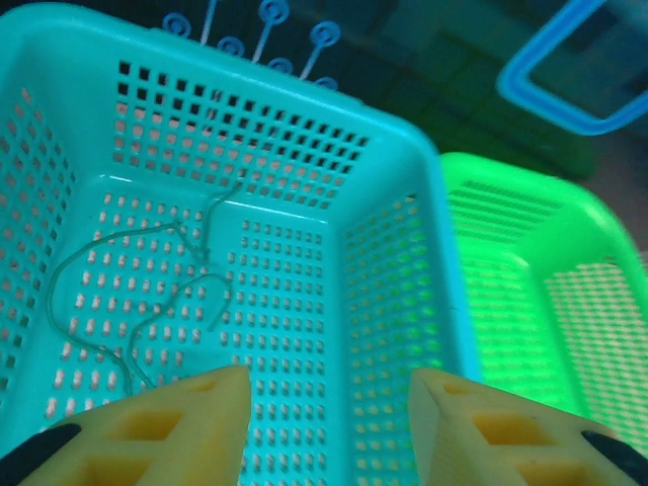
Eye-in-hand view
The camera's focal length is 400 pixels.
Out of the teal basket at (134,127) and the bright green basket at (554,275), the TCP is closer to the teal basket.
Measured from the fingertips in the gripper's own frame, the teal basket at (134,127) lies 0.129 m to the left, 0.024 m up and 0.192 m forward.
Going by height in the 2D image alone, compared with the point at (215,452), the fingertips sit higher.
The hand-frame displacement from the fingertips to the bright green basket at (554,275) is 0.245 m to the right, 0.154 m down and 0.301 m forward.
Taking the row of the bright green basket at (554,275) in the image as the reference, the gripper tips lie below it.
